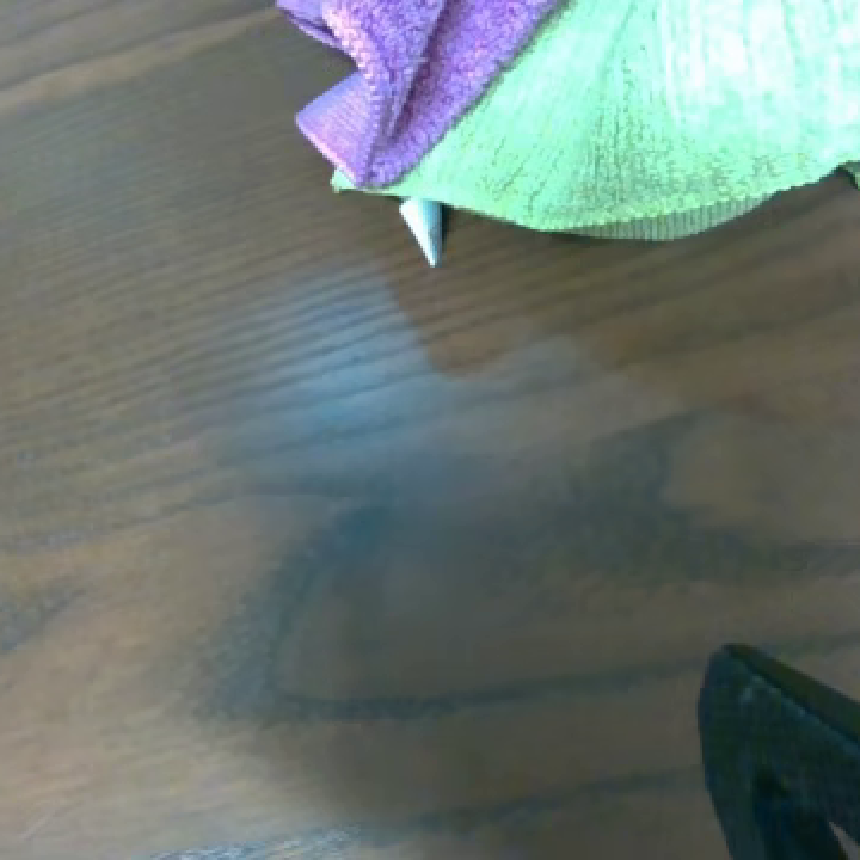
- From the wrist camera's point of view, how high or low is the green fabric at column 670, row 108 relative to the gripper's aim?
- 2.6 in up
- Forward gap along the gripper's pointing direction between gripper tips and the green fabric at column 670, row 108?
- 4.0 in
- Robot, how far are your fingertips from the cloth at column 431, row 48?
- 5.6 in
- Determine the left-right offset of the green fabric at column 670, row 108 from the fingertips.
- 2.9 in to the right
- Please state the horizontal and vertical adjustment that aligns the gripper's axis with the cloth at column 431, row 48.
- 1.0 in to the right; 3.0 in up
